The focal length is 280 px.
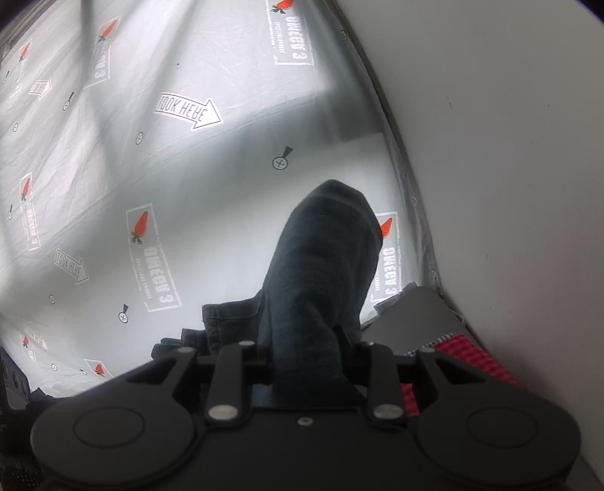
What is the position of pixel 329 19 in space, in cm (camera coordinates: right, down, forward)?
(4.1, -48.3, 40.6)

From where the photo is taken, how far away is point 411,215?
1.897 feet

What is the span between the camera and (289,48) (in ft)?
1.36

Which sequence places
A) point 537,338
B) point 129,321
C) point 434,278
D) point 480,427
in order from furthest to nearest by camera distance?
point 434,278 → point 129,321 → point 537,338 → point 480,427

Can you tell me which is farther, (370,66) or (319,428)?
(370,66)

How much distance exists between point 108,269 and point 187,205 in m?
0.23

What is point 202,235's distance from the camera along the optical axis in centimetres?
47.6

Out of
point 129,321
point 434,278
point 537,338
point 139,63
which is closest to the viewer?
point 537,338

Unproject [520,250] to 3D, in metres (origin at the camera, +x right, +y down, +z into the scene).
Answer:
(0.306, -0.016, 0.323)

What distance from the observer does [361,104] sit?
1.561ft

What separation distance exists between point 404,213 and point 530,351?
379 mm

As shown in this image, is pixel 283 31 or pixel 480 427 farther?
pixel 283 31

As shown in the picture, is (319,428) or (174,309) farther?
(174,309)

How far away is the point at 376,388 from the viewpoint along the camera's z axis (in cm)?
6.7

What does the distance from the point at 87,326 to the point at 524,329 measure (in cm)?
89.9

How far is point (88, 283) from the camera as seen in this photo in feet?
1.57

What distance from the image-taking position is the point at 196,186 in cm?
45.2

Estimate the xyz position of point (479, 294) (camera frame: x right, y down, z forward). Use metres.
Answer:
(0.343, 0.067, 0.491)

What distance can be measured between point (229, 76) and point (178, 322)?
0.48 meters

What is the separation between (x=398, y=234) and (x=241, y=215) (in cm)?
33.1

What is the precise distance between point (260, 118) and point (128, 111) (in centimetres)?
27.1

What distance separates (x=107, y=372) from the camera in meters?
0.55

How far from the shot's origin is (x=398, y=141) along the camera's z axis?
1.682 ft
